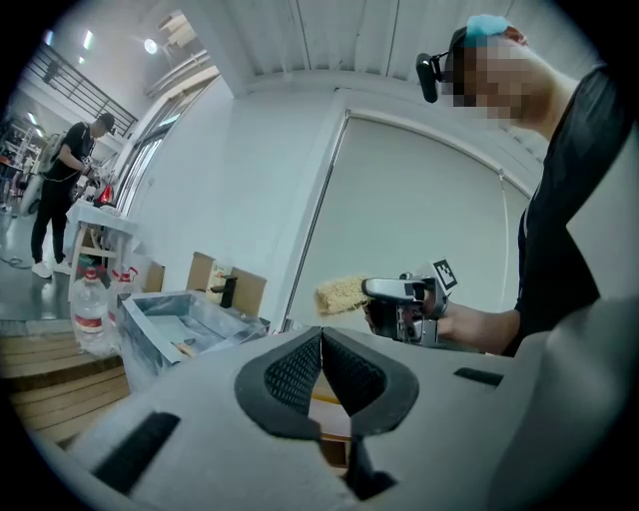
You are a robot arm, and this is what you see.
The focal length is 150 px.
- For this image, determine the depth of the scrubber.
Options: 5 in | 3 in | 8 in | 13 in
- 8 in
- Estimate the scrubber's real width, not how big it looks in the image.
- 2 in
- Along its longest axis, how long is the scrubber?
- 3 in
